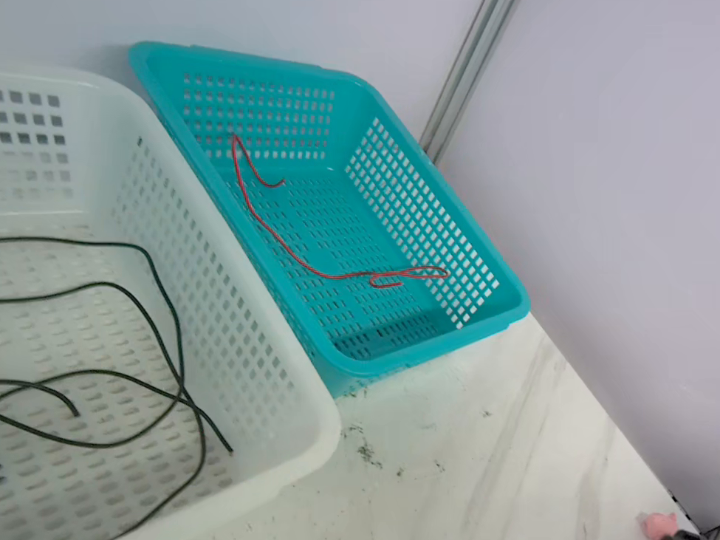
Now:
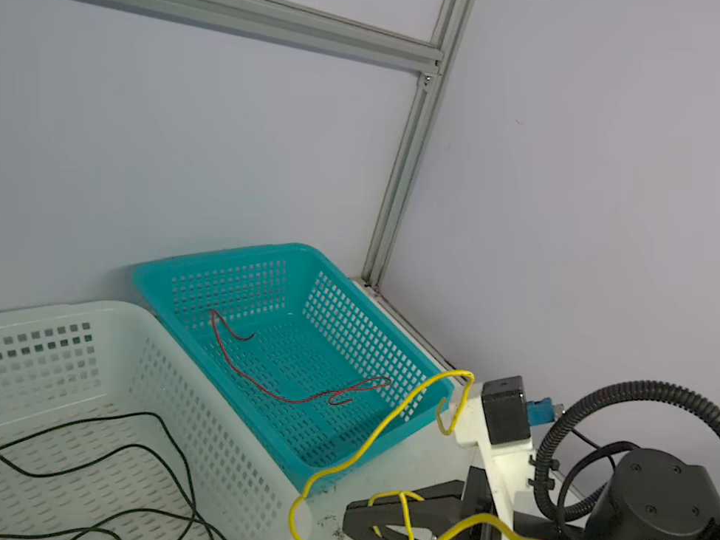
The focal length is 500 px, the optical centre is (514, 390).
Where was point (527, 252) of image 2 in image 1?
[637, 144]
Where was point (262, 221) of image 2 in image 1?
[311, 31]
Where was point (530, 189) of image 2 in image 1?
[660, 56]
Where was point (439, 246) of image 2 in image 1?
[521, 122]
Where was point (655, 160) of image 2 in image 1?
out of view
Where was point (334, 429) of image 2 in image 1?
[370, 320]
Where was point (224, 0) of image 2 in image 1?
out of view
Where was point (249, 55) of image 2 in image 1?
out of view
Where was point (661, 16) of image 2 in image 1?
out of view
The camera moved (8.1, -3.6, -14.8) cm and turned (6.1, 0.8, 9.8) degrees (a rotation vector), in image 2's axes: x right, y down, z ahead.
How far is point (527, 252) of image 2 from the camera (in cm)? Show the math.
Match in image 1: (637, 144)
Lens distortion: small, but non-square pixels can throw off triangulation
Depth: about 82.4 cm
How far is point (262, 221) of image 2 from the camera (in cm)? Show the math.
Match in image 1: (311, 31)
Lens distortion: small, but non-square pixels can throw off triangulation
Depth: about 73.5 cm
